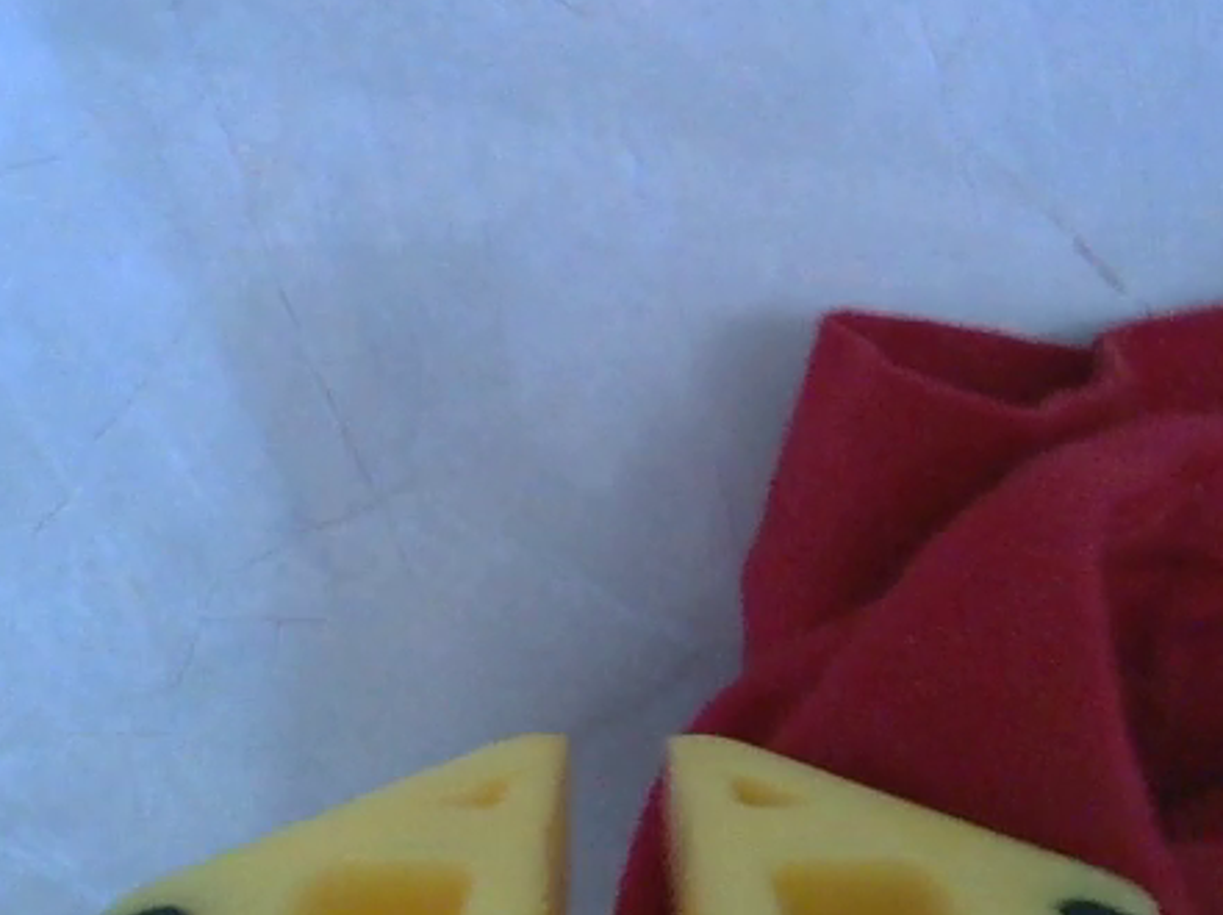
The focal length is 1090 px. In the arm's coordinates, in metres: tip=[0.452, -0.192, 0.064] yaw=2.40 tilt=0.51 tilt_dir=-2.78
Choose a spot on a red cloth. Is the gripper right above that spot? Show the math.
Red cloth: pixel (1155, 600)
Spot straight below the gripper: (535, 669)
Offset right in the picture ≈ 0.068 m
Offset up in the picture ≈ 0.009 m
Picture right, in the arm's axes = (cos(yaw), sin(yaw)) = (cos(2.40), sin(2.40)) = (-0.737, 0.675)
Picture up, in the arm's axes = (-sin(yaw), cos(yaw)) = (-0.675, -0.737)
Move = offset right * picture right + offset up * picture up = 0.068 * (-0.737, 0.675) + 0.009 * (-0.675, -0.737) = (-0.056, 0.039) m
Target = tip + move = (0.452, -0.192) + (-0.056, 0.039) = (0.396, -0.153) m
Distance to move = sqrt((-0.056)^2 + 0.039^2) = 0.068 m
Lined up (within 0.02 m)? 0.068 >= 0.02, so no
